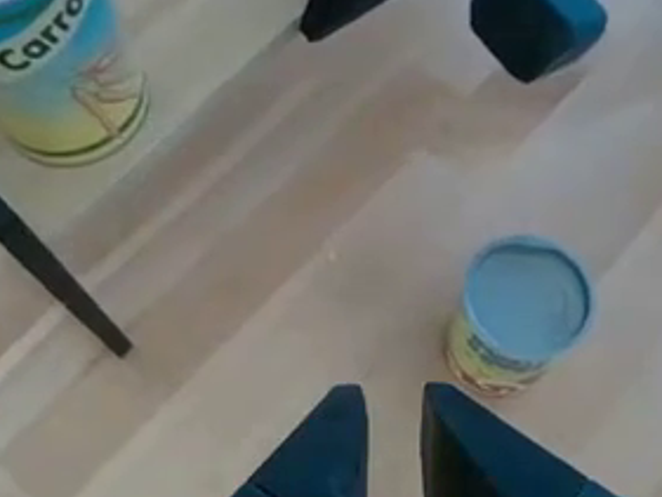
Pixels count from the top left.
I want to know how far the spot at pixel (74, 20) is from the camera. 0.269 m or so.
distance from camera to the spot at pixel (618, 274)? Somewhere near 0.468 m.
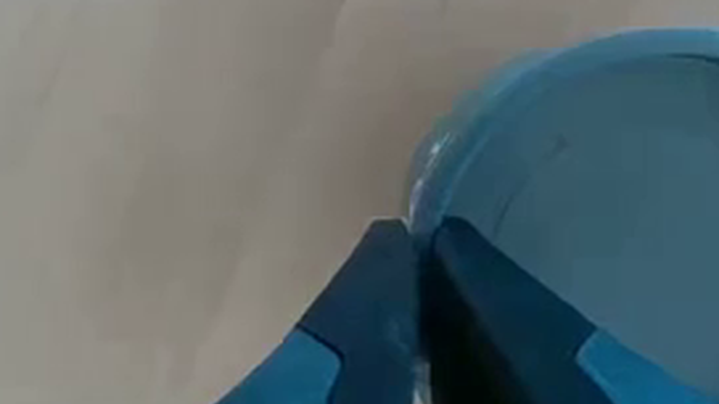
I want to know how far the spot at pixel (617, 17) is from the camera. 0.161 m or so.
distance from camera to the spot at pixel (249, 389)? Somewhere near 0.066 m.
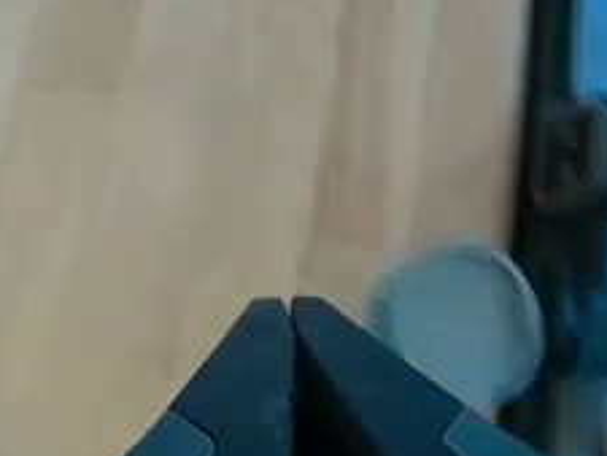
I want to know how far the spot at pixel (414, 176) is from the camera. 0.417 m or so.
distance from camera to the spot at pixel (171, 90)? Somewhere near 0.391 m.
